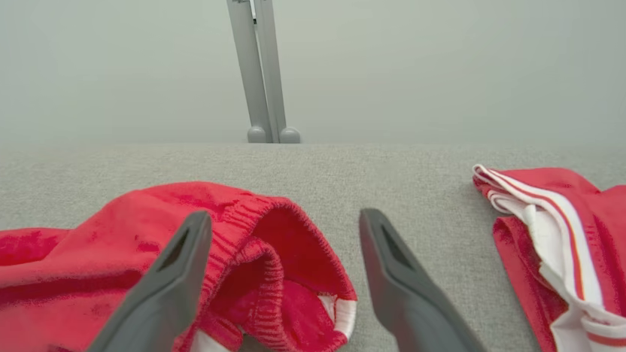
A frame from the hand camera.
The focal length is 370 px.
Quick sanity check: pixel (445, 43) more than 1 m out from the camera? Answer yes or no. no
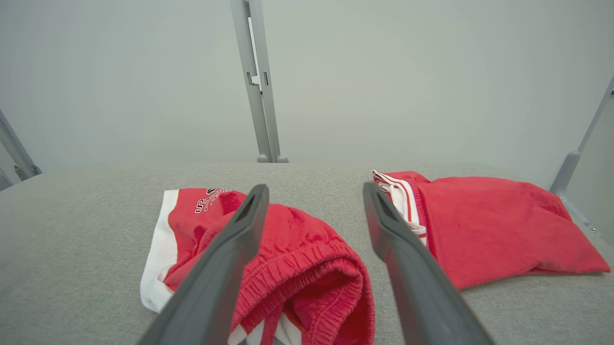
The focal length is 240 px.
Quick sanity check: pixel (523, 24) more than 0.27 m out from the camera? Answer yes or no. yes
